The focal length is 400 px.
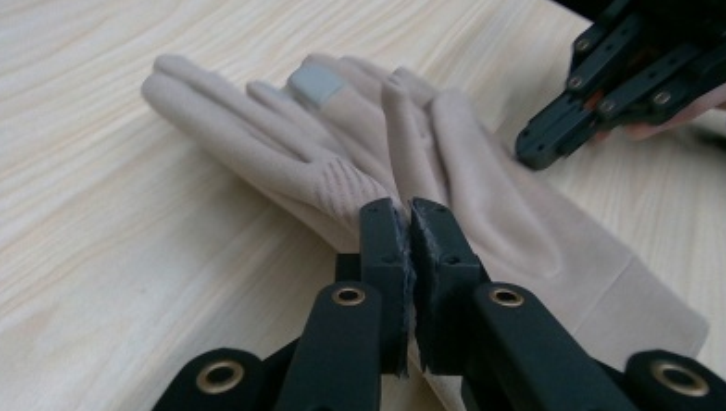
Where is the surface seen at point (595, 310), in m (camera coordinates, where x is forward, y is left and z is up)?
(0.183, -0.107, -0.048)

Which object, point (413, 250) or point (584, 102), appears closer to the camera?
point (413, 250)

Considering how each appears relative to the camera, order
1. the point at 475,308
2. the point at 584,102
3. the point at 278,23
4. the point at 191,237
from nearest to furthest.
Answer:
the point at 475,308 → the point at 191,237 → the point at 584,102 → the point at 278,23

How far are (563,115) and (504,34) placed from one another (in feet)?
0.487

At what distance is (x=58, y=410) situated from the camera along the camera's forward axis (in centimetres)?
12.5

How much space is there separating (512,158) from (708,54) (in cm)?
9.4

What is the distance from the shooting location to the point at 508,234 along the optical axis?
0.622 ft

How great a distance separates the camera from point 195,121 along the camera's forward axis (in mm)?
141

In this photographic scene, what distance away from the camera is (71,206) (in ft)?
0.527

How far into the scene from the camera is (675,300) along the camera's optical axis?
0.635 ft

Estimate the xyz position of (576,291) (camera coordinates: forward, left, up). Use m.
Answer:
(0.186, -0.100, -0.040)

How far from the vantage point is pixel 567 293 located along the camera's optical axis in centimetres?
18.4

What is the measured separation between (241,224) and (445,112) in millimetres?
117

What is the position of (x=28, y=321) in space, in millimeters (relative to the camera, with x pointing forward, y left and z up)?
(136, 113, -39)

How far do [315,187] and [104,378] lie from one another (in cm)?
9.4

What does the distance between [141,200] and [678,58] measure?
24.9 centimetres

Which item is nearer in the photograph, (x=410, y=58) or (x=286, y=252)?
(x=286, y=252)

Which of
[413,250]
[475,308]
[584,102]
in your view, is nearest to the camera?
[475,308]

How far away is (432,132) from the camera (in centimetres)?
20.9

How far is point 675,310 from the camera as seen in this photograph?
19.0 centimetres

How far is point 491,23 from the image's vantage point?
12.86 inches

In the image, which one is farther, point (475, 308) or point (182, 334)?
point (182, 334)

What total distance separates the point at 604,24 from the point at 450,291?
0.204 m
